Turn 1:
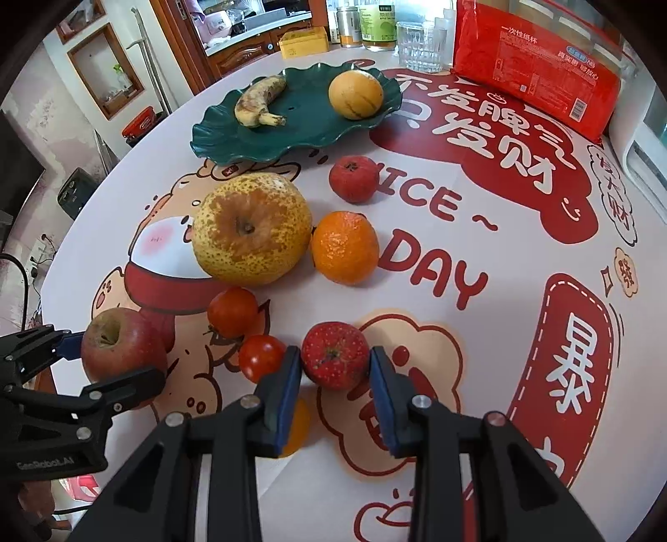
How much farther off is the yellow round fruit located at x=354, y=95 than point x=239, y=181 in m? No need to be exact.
about 0.06m
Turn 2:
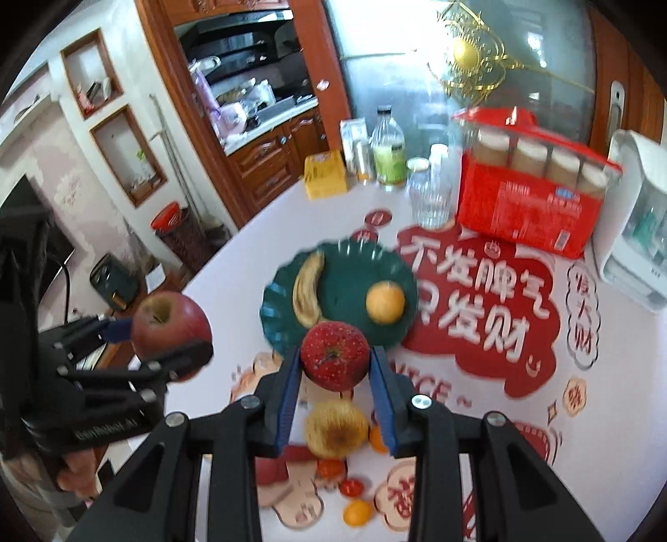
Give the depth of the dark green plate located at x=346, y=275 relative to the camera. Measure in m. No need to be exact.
about 0.42m
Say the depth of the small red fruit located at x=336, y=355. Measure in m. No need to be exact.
about 0.11m
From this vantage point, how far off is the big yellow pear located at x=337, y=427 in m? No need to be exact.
about 0.24m
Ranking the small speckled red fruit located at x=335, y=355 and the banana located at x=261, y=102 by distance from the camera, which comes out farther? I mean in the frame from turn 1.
the banana
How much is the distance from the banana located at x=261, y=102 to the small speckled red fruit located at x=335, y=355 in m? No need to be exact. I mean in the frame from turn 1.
about 0.26m
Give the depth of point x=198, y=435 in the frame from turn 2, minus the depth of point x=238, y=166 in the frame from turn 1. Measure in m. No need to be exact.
-0.16m
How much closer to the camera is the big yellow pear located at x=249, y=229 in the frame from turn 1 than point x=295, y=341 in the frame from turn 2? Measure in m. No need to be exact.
0.24m
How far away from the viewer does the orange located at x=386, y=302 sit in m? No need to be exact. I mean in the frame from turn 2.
about 0.33m
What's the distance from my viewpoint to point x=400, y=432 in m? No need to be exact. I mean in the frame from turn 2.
about 0.07m
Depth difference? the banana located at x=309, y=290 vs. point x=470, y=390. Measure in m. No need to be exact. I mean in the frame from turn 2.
about 0.11m
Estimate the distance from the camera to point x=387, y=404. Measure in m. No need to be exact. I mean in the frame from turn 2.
about 0.08m
